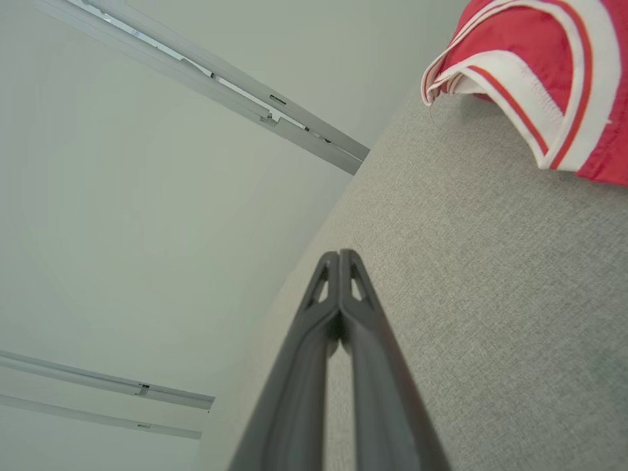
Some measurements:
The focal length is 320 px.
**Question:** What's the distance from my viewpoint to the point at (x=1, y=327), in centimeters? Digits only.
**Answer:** 92.1

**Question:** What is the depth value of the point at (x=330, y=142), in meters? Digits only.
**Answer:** 0.733

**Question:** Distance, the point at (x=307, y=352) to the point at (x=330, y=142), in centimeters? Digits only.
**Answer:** 70.7

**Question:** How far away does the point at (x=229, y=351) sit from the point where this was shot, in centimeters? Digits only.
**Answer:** 106.4

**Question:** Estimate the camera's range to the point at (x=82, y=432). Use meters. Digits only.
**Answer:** 0.960

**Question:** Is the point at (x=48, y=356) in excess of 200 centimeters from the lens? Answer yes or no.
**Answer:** No.

